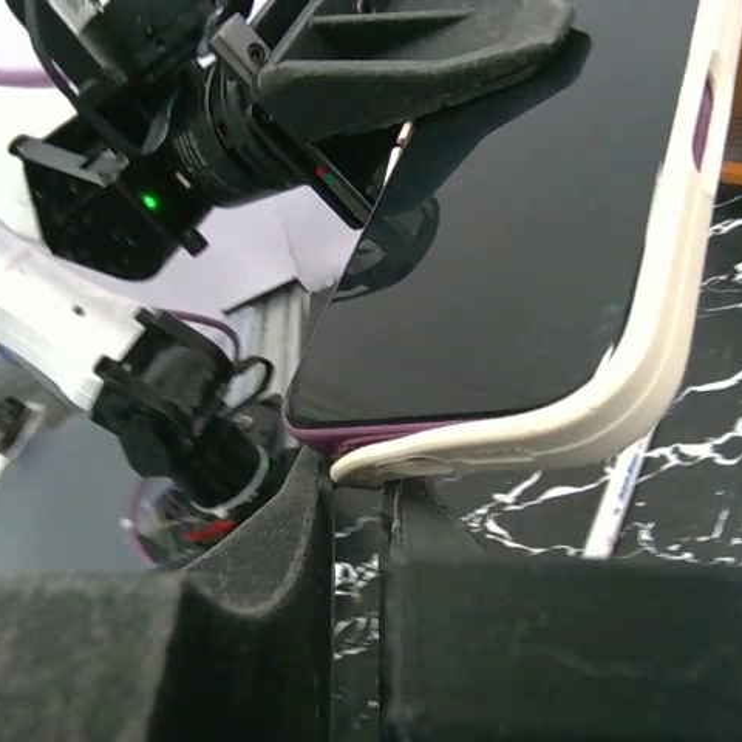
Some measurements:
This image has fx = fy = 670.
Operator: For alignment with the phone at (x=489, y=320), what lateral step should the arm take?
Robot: Right 21 millimeters.
